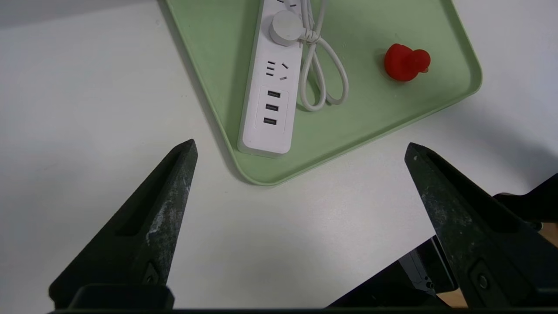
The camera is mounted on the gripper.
I'd like the distance from the camera to pixel (175, 256). (in centimetres) I'd estimate 26.1 cm.
Identify the one closer to the camera: pixel (79, 138) or pixel (528, 85). Should be pixel (79, 138).
Could you check if pixel (15, 119) is closer to the camera than 48 cm? yes
please estimate depth for pixel (516, 42)
(in centimetres) Estimated at 44.6 cm.
depth of pixel (180, 85)
(in centimetres) 28.4 cm from the camera.
What distance separates pixel (175, 256) from pixel (516, 42)? (in centimetres) Around 58.2 cm.
